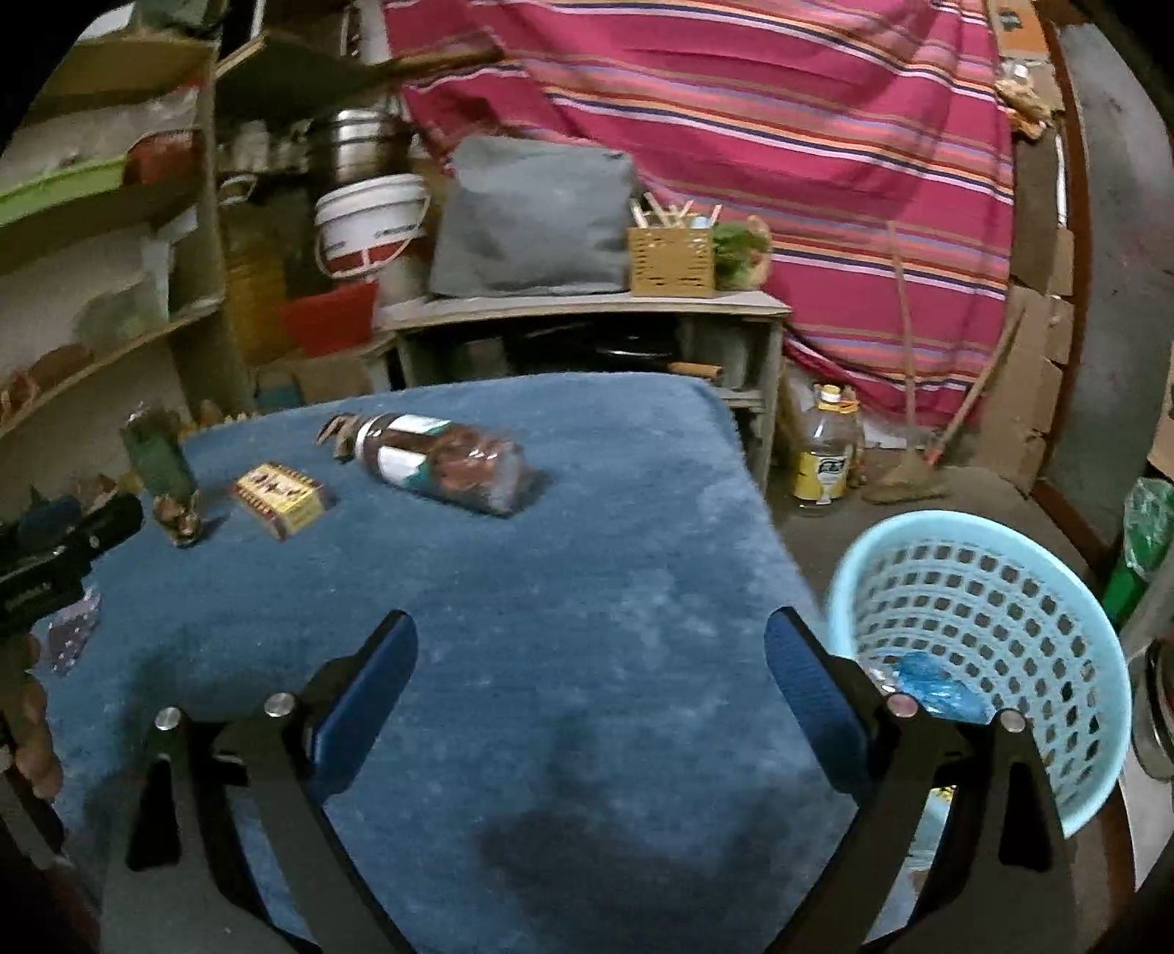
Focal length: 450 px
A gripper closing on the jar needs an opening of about 5.7 cm.
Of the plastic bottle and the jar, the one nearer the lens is the jar.
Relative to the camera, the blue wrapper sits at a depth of 26.8 cm.
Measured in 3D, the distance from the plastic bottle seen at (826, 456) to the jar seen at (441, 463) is 98.3 cm.
